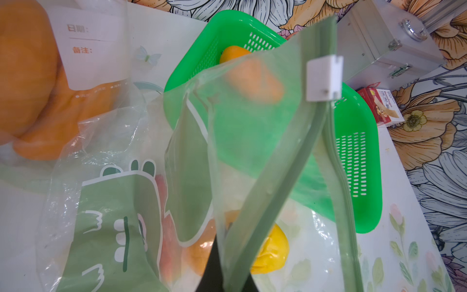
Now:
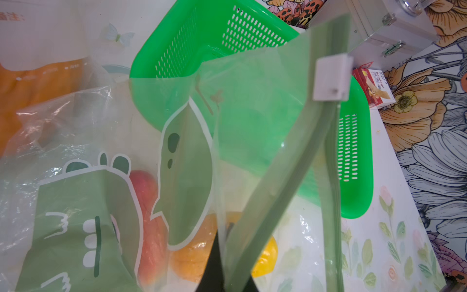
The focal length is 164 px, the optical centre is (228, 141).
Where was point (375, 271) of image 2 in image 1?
[386, 290]
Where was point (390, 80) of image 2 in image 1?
[398, 100]
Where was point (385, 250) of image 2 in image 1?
[396, 270]
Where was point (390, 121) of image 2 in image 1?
[399, 139]
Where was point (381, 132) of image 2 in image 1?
[390, 150]
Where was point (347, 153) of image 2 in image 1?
[356, 169]
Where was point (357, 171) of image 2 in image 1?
[366, 187]
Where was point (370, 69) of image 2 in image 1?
[378, 89]
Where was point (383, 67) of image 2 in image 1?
[391, 87]
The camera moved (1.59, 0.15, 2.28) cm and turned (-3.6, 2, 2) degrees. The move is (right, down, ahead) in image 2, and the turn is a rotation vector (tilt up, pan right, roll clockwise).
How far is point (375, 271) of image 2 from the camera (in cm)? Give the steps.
Match in image 1: (386, 290)
Lens distortion: small, but non-square pixels can throw off triangulation
Depth: about 34.8 cm
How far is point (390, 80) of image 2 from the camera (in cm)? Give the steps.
Match in image 1: (398, 100)
Lens distortion: small
Corrected for the turn = (398, 100) rotated by (3.6, -2, -2) degrees = (388, 85)
Disparity in y = 85 - 80 = 5 px, too small to triangulate
Depth: about 55.7 cm
